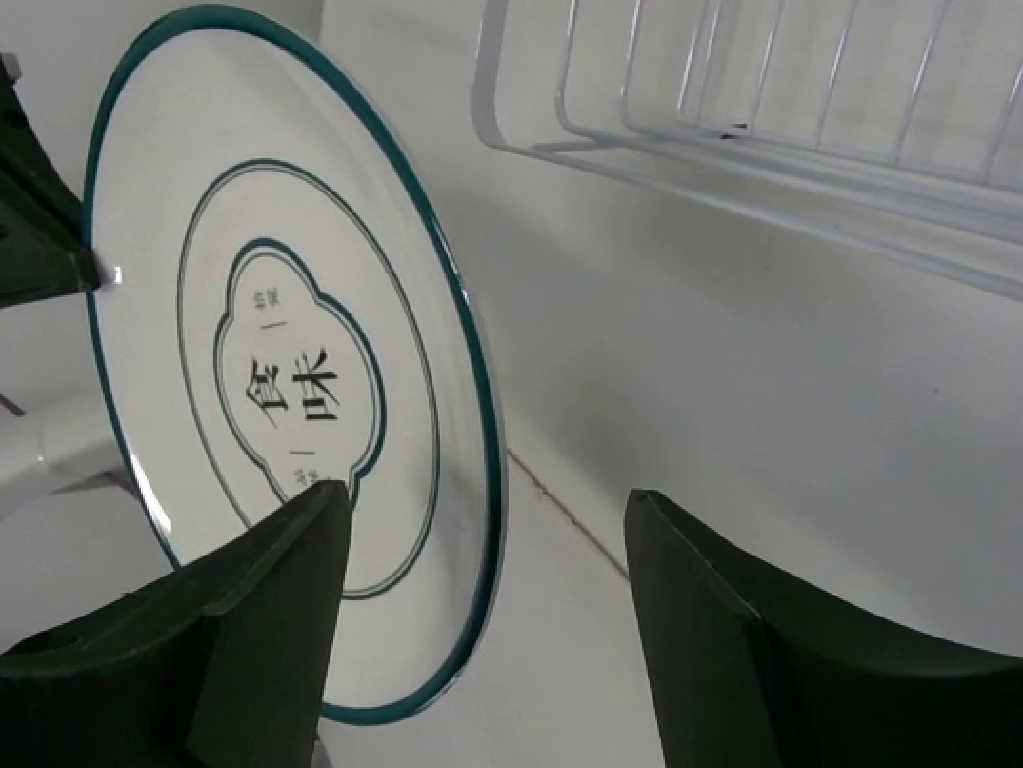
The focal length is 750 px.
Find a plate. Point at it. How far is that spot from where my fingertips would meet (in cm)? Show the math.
Where the fingertips would meet: pixel (481, 505), depth ~ 14.9 cm
Plate: pixel (284, 321), depth ~ 19.2 cm
Ahead = object depth - fingertip depth = 19.2 - 14.9 = 4.3 cm
Right of the fingertips ~ -5.1 cm
Down from the fingertips ~ -4.1 cm
Straight-line distance = sqrt(ahead**2 + right**2 + down**2) = sqrt(4.3**2 + (-5.1)**2 + (-4.1)**2) = 7.8 cm
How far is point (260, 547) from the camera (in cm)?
10.6
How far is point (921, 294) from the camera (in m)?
0.263
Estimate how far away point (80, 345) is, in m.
0.846
